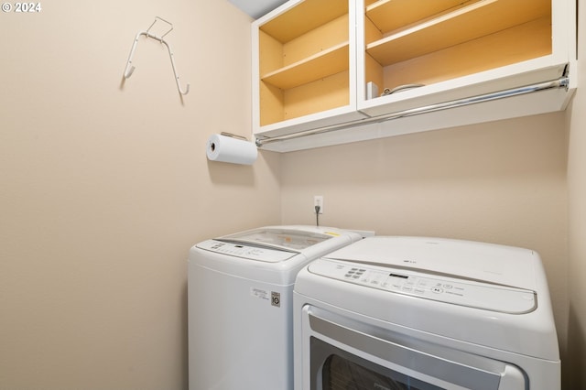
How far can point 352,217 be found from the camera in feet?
5.26

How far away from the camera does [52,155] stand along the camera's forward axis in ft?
3.06

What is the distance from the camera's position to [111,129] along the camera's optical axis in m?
1.08

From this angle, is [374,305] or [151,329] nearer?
[374,305]

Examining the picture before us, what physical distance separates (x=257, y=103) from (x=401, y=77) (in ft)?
2.83

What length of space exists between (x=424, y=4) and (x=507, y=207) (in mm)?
1017

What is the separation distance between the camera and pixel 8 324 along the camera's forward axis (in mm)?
843

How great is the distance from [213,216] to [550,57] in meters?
1.53

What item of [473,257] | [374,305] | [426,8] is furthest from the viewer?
[426,8]

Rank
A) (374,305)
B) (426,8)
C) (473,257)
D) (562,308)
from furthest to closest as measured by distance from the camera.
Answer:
1. (426,8)
2. (562,308)
3. (473,257)
4. (374,305)

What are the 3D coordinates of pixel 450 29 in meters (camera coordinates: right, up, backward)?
(0.69, 0.72, -1.12)

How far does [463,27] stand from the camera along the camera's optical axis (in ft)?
3.67

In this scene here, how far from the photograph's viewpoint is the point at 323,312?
740mm

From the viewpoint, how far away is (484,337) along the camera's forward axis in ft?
1.69

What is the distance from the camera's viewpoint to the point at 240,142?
4.76 feet

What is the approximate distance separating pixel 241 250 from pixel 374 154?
95 centimetres

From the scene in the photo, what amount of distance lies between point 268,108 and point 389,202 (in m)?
0.99

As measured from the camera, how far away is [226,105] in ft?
5.06

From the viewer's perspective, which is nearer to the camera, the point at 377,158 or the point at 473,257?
the point at 473,257

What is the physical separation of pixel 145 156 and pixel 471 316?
51.3 inches

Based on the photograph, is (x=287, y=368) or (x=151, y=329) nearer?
(x=287, y=368)

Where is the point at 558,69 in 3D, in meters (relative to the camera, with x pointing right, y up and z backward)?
(0.86, 0.41, -0.84)

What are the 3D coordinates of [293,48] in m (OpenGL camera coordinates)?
(0.00, 1.04, -1.83)
